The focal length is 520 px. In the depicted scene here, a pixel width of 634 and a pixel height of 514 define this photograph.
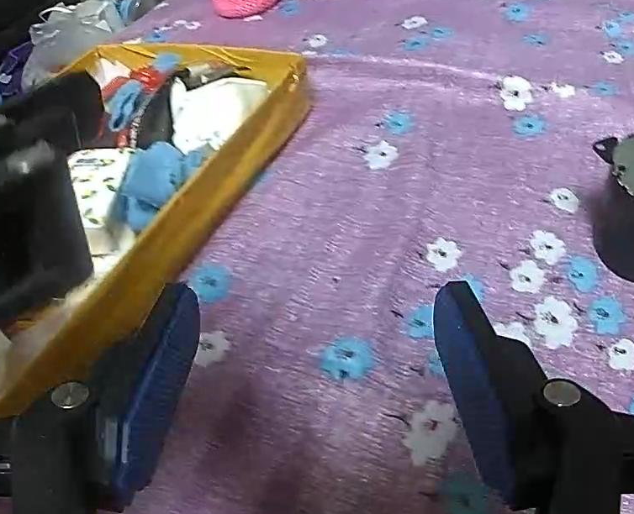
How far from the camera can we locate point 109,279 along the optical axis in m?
0.231

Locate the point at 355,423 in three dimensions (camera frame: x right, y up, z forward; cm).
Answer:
(1.5, -6.9, 20.6)

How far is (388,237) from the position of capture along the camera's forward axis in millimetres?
272

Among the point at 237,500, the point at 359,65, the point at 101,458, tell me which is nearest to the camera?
the point at 101,458

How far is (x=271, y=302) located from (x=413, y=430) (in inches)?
3.73

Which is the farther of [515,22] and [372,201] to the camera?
[515,22]

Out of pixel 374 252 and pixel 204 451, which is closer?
pixel 204 451

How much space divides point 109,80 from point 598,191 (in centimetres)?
41.6

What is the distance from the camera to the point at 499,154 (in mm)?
300

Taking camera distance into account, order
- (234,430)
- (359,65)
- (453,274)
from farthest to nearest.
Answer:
(359,65), (453,274), (234,430)

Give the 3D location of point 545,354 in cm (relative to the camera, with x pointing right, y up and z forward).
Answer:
(9.9, -4.6, 21.0)

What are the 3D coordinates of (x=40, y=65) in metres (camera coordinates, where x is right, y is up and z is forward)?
(-0.604, 0.393, 0.958)

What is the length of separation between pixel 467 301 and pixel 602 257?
0.168 meters

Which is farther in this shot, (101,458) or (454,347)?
(454,347)

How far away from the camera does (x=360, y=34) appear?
1.441 feet

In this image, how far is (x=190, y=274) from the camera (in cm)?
27.5

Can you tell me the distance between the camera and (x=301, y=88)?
0.346m

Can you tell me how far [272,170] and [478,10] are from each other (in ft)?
0.922

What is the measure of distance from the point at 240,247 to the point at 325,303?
2.46 inches

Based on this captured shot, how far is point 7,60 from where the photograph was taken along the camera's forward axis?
1.053 metres

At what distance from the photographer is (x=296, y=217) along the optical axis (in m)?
0.295

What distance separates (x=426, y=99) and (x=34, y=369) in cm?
29.7

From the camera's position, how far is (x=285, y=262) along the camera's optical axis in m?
0.272
